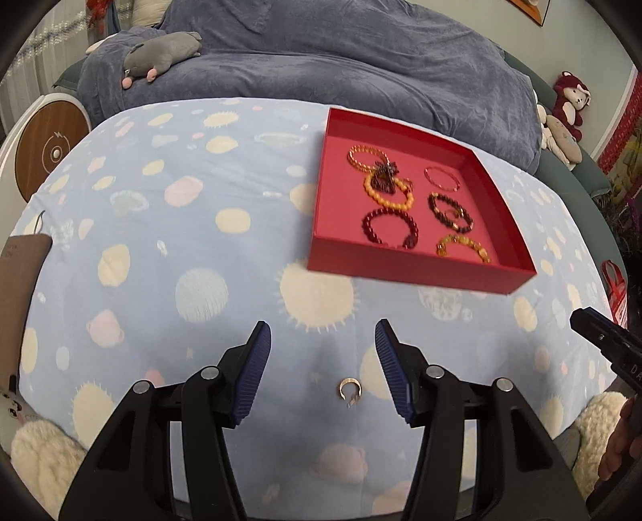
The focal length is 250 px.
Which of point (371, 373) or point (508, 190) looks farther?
point (508, 190)

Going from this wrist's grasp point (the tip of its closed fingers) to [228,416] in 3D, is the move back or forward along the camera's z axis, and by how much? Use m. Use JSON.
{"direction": "back", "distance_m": 0.070}

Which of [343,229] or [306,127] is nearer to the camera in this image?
[343,229]

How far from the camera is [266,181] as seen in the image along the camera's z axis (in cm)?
26.3

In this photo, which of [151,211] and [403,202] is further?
[403,202]

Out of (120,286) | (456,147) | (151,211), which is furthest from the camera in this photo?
(456,147)

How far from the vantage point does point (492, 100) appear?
82.7cm

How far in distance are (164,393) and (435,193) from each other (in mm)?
338

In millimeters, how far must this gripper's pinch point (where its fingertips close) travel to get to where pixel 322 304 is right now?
63

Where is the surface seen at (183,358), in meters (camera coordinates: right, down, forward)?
(-0.100, 0.072, 0.150)

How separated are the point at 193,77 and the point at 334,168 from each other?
0.824 meters

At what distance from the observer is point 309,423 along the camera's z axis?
14.1 centimetres

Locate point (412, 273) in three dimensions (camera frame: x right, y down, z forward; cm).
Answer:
(7.8, 1.1, 20.0)

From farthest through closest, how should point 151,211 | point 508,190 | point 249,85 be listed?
point 249,85
point 508,190
point 151,211

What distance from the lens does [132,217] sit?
0.680 feet

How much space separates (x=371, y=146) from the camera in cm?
34.0

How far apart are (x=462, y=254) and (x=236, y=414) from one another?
268mm

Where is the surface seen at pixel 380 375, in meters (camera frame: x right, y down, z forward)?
(0.045, 0.087, 0.168)

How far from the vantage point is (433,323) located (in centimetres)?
19.8

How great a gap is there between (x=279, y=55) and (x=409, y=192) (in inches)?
40.62

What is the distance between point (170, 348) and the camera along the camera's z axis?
0.496 ft

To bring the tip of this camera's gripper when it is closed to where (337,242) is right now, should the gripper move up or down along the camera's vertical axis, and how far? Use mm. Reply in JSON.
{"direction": "up", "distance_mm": 47}

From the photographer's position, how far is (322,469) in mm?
123

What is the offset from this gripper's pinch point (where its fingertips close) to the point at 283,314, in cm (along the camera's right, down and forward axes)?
(-2.8, 0.6, 5.3)

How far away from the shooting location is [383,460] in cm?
13.0

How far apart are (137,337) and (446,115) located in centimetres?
108.5

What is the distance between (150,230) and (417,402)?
0.256m
